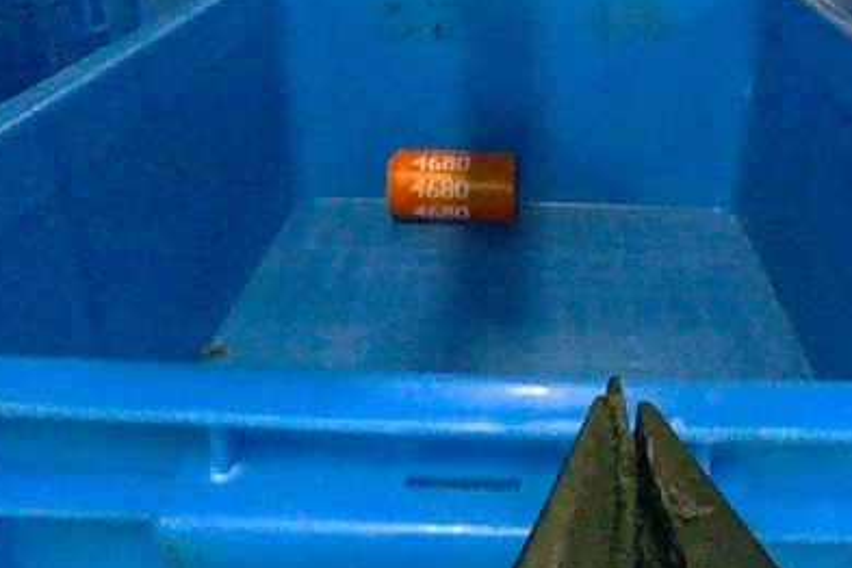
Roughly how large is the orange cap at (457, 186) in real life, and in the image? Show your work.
Real size ≈ 7.9 cm
Edges: (389, 186), (514, 186)
Size in pixels = 514 - 389 = 125 px
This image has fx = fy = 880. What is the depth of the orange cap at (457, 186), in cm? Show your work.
Depth = focal length · real size / size in pixels = 880 · 7.9 / 125 = 55.6 cm
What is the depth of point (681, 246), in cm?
54.5
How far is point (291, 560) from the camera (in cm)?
15.4
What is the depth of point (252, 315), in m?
0.468
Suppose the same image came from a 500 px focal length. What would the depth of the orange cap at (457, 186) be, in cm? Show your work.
Depth = focal length · real size / size in pixels = 500 · 7.9 / 125 = 31.6 cm
